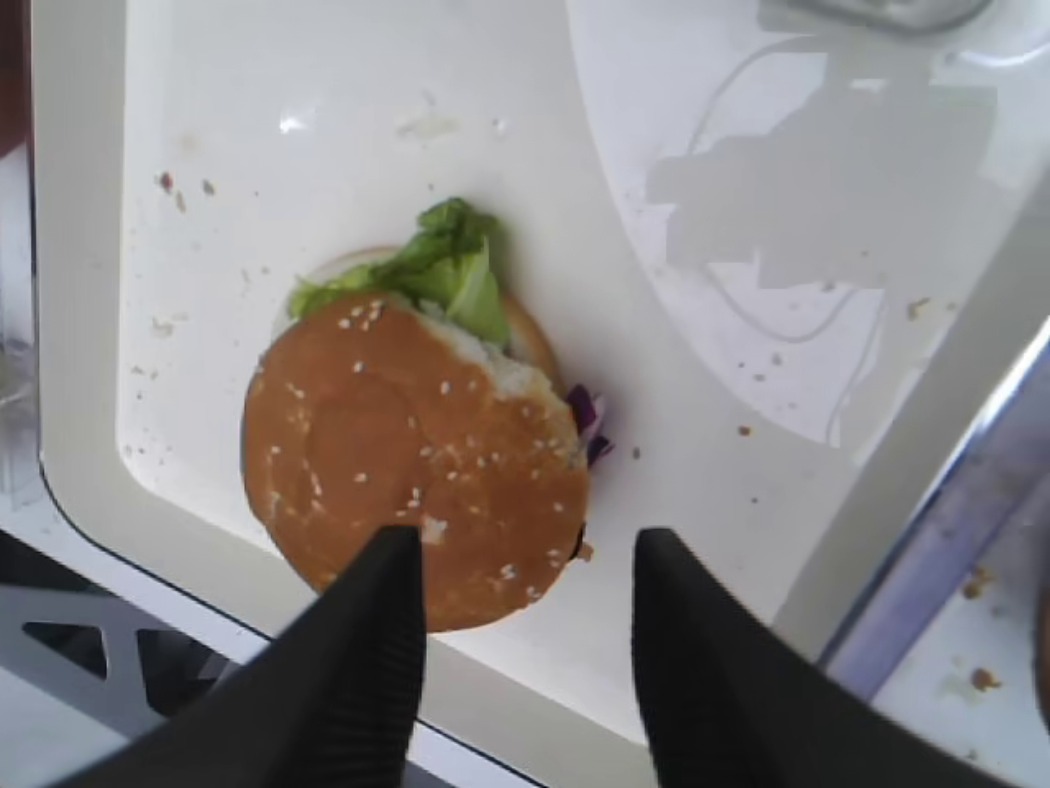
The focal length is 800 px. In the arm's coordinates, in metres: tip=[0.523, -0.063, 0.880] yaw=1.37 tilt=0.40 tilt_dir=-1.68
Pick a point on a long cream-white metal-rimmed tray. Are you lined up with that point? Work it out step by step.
Long cream-white metal-rimmed tray: at (752, 247)
Spot straight below the gripper: (682, 351)
Gap right in the picture ≈ 0.014 m
Gap up in the picture ≈ 0.029 m
Picture right, in the arm's axes = (cos(yaw), sin(yaw)) = (cos(1.37), sin(1.37)) = (0.199, 0.980)
Picture up, in the arm's axes = (-sin(yaw), cos(yaw)) = (-0.980, 0.199)
Move = gap right * picture right + gap up * picture up = 0.014 * (0.199, 0.980) + 0.029 * (-0.980, 0.199) = (-0.026, 0.019) m
Target = tip + move = (0.523, -0.063) + (-0.026, 0.019) = (0.497, -0.044) m
Length of the move = sqrt((-0.026)^2 + 0.019^2) = 0.032 m
Lined up (within 0.02 m)? 0.032 >= 0.02, so no
